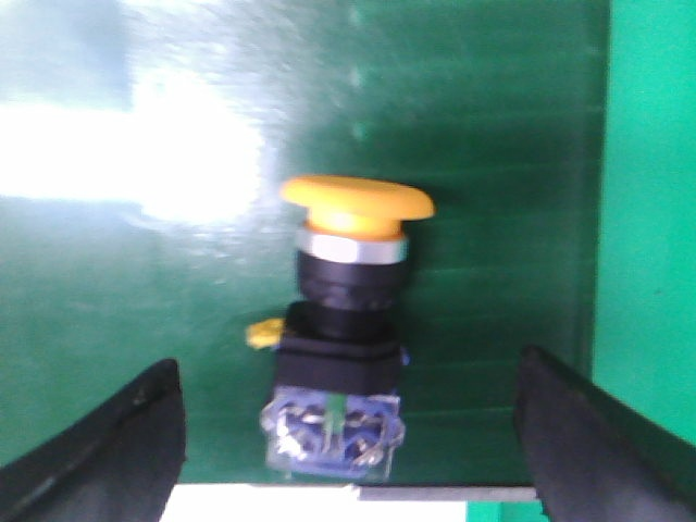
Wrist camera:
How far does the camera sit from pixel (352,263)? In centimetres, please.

It's 15.4 centimetres away.

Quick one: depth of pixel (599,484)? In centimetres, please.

8.1 centimetres or so.

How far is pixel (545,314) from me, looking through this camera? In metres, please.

Somewhere near 0.173 metres.

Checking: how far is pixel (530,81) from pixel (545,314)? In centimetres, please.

roughly 7.3 centimetres

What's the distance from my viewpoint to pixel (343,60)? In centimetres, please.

15.8 centimetres.

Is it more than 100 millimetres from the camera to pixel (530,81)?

yep

